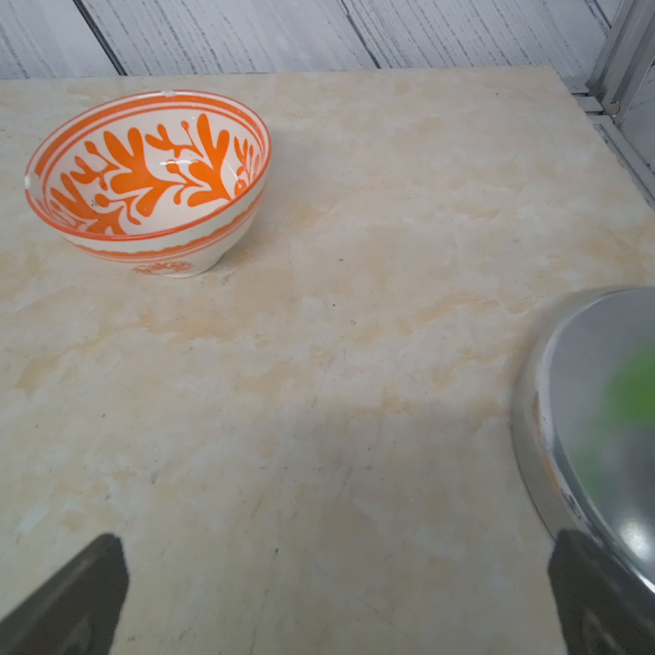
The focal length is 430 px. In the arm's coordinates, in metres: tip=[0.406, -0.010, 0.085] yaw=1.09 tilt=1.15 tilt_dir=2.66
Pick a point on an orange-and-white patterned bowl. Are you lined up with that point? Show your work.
Orange-and-white patterned bowl: at (145, 178)
Spot straight below the gripper: (342, 587)
Offset right in the image: about -0.116 m
Offset up in the image: about 0.183 m
Image right, in the arm's axes = (cos(yaw), sin(yaw)) = (cos(1.09), sin(1.09)) = (0.462, 0.887)
Image up, in the arm's axes = (-sin(yaw), cos(yaw)) = (-0.887, 0.462)
Move = offset right * image right + offset up * image up = -0.116 * (0.462, 0.887) + 0.183 * (-0.887, 0.462) = (-0.216, -0.018) m
Target = tip + move = (0.406, -0.010) + (-0.216, -0.018) = (0.190, -0.028) m
Length of the move = sqrt((-0.216)^2 + (-0.018)^2) = 0.217 m
Lined up (within 0.02 m)? 0.217 >= 0.02, so no
